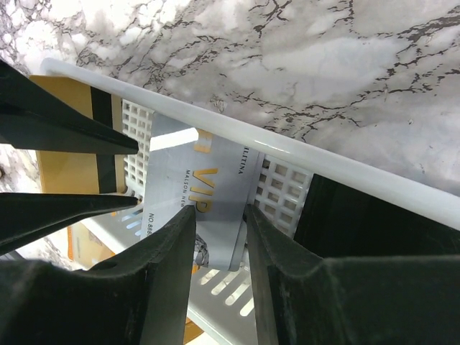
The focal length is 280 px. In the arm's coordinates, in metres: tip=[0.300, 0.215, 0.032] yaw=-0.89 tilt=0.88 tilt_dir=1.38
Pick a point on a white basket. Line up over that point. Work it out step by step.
White basket: pixel (221, 302)
Where the gripper would land: (224, 209)
Offset right in the picture ≈ 0.005 m
Offset up in the picture ≈ -0.049 m
Picture right, in the arm's axes = (cos(yaw), sin(yaw)) = (cos(-0.89), sin(-0.89)) = (0.629, -0.777)
Picture up, in the arm's axes = (-sin(yaw), cos(yaw)) = (0.777, 0.629)
Move = offset right · picture right + offset up · picture up = 0.005 · (0.629, -0.777) + (-0.049) · (0.777, 0.629) = (-0.035, -0.035) m
Target = tip + move = (0.300, 0.215) + (-0.035, -0.035) = (0.265, 0.180) m
Distance to move = √((-0.035)² + (-0.035)²) = 0.049 m
Lined up before the move (within 0.02 m)? 0.049 ≥ 0.02, so no
